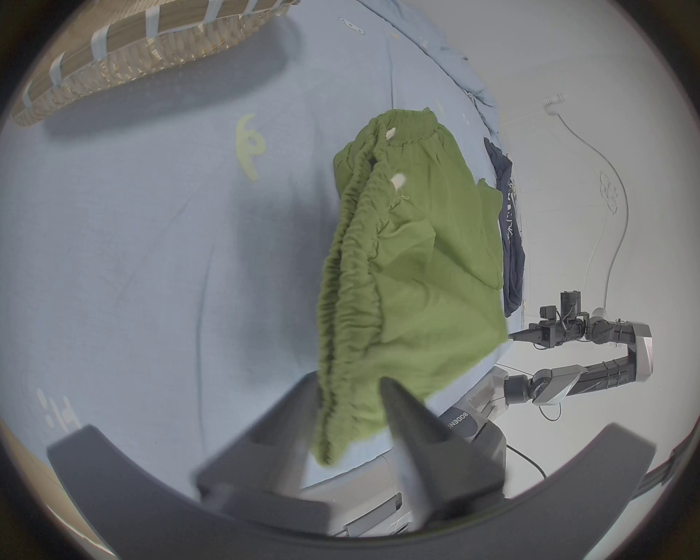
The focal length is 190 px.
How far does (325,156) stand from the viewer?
5.24 inches

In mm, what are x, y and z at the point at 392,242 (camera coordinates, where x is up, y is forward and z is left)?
(25, 123, -28)

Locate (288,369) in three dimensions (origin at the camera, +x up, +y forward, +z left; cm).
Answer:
(-6.0, 11.6, 4.2)

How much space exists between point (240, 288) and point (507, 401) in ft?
2.116

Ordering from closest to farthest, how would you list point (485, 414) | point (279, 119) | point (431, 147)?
point (279, 119)
point (431, 147)
point (485, 414)

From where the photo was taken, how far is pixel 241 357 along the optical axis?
9.9cm

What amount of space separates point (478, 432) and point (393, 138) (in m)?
0.418

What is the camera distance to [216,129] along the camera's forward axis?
0.085 m

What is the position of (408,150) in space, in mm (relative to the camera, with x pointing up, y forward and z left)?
(117, 146, -52)

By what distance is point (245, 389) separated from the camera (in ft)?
0.322

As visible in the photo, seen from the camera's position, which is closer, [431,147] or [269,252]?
[269,252]

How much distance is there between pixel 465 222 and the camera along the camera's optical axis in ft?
0.638

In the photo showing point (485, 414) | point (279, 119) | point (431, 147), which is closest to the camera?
point (279, 119)

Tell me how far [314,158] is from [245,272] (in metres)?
0.099

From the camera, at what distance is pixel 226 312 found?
96mm

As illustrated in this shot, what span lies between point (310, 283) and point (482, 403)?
512mm

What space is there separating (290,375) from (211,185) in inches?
5.15

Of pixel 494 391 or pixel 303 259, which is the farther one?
pixel 494 391

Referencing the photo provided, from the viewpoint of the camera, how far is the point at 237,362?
9.7cm

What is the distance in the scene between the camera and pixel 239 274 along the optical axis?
0.101 metres

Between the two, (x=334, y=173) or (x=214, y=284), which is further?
(x=334, y=173)

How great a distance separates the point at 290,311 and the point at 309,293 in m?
0.018

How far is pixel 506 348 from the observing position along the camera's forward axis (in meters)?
0.553
